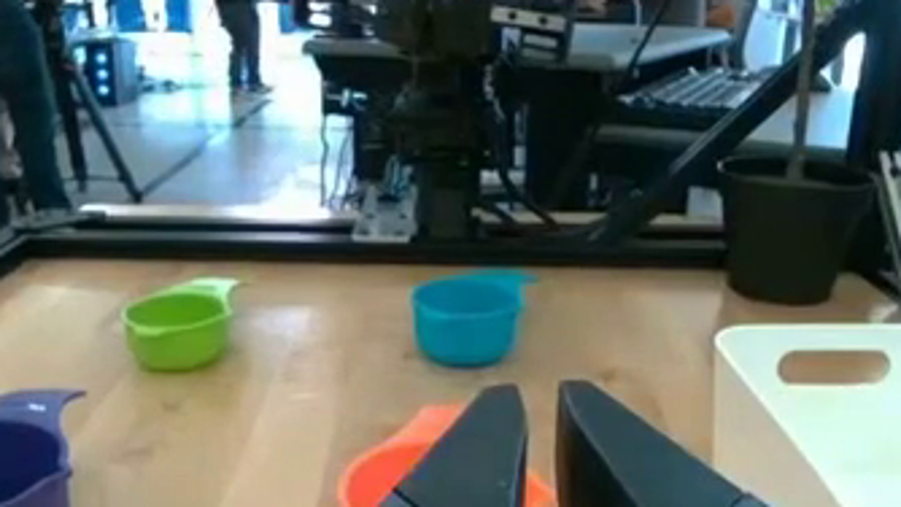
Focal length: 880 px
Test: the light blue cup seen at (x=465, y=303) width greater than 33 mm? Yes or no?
yes

